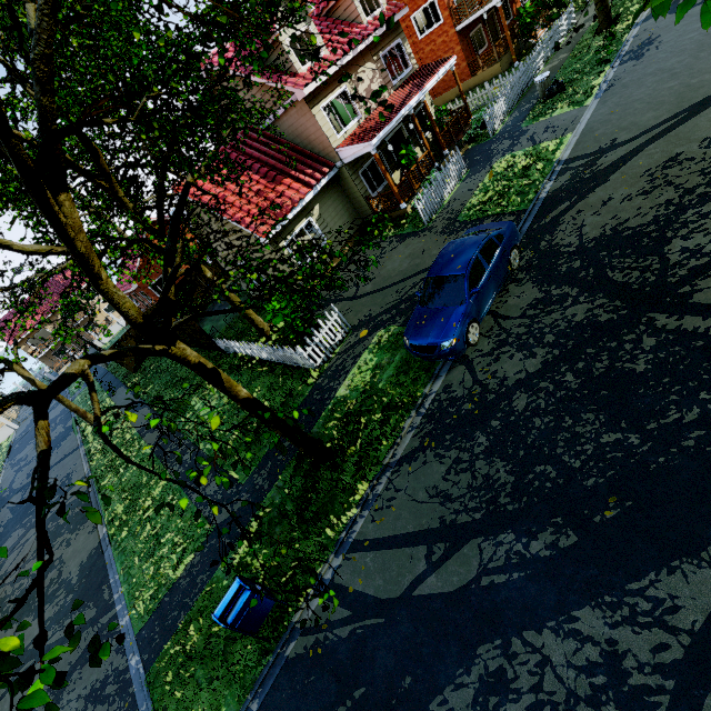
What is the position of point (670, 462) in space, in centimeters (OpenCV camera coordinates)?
(443, 151, 500)

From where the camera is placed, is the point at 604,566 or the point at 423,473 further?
the point at 423,473

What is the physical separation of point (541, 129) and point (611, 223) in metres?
8.61

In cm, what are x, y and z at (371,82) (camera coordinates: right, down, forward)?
(76, -1283, 1672)

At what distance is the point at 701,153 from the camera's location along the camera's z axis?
8.71 metres

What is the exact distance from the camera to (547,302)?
8.30 m

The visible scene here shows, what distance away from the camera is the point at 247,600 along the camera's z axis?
6.14 meters

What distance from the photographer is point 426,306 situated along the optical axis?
9.28m

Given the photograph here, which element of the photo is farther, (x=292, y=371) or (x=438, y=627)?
(x=292, y=371)

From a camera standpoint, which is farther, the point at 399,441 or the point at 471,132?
the point at 471,132

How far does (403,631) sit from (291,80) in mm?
17678

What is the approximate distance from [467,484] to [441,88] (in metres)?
30.1

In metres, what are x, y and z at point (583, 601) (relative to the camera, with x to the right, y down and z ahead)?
(2.92, 3.14, 4.54)

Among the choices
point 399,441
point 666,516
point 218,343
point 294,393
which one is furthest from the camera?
point 218,343

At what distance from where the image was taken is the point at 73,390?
36.4 m

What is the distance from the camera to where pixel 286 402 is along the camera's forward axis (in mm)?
11578

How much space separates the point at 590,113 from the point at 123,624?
73.1ft

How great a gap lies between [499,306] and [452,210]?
6.81 metres

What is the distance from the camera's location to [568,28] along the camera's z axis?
71.8 feet

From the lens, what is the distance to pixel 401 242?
14.8 meters

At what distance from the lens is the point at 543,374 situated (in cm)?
707

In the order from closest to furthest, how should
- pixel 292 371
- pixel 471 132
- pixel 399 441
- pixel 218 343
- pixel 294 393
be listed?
pixel 399 441
pixel 294 393
pixel 292 371
pixel 218 343
pixel 471 132

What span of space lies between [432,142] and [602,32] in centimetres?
1051
